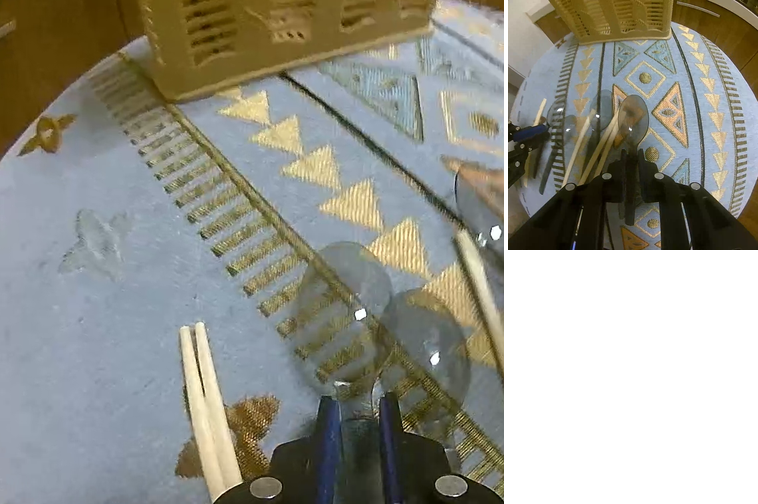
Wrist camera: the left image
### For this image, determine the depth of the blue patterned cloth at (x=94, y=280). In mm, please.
171mm

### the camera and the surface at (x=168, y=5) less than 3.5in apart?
no

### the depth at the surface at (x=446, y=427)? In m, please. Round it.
0.12m

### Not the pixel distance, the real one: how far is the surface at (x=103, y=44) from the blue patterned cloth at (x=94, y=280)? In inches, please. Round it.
14in

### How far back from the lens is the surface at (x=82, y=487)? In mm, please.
129mm

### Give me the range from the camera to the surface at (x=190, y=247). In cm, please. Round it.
17cm

